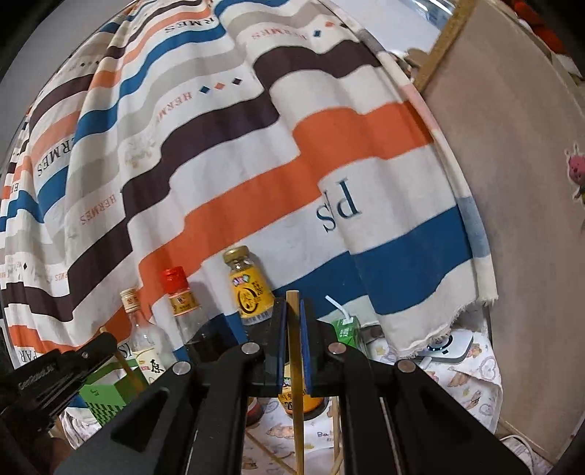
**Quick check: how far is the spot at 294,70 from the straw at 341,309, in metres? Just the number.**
0.304

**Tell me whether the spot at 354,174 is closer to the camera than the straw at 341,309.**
yes

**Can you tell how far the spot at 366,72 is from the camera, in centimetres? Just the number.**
21.3

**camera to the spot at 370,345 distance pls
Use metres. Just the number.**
0.345

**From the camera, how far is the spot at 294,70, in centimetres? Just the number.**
19.9

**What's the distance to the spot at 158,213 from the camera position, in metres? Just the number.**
0.314

